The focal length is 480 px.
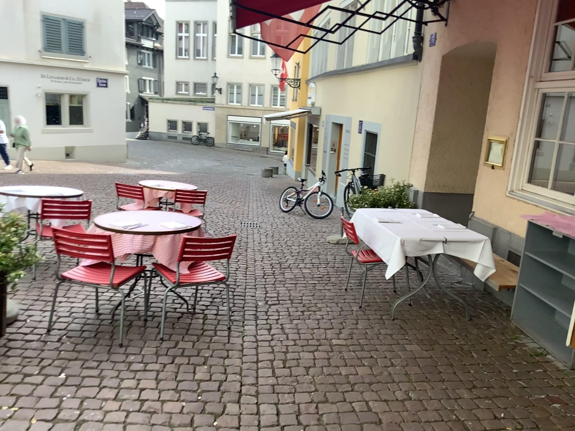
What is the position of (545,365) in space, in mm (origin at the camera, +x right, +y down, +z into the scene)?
(1767, 1010, 3199)

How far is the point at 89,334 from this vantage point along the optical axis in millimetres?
3410

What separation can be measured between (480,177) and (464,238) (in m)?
1.25

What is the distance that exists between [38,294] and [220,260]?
1.83 meters

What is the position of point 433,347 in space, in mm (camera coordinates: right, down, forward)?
(1109, 974, 3504)

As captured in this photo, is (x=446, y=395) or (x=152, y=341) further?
(x=152, y=341)

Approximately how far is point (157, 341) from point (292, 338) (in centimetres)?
98

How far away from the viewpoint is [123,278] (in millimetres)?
3223

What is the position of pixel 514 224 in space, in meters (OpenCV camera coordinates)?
(2.10, 0.08, 4.31)

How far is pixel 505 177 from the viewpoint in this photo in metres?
4.47

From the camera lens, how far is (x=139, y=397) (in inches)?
103

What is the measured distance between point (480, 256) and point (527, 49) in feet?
6.49

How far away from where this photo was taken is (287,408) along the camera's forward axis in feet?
8.48

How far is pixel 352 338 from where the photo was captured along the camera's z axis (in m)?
3.60

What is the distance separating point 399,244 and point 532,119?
1.84 metres

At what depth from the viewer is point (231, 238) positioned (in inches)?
137

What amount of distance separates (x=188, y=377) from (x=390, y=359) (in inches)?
54.1

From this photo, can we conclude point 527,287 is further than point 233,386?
Yes

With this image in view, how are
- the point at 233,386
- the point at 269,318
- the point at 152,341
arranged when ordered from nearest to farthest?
the point at 233,386
the point at 152,341
the point at 269,318

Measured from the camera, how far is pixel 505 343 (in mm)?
3582

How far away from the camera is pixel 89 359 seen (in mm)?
3047

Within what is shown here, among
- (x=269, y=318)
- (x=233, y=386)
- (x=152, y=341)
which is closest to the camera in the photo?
(x=233, y=386)
